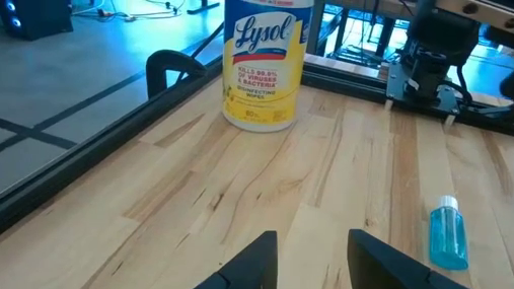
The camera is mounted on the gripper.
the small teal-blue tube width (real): 3cm
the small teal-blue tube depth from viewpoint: 32cm
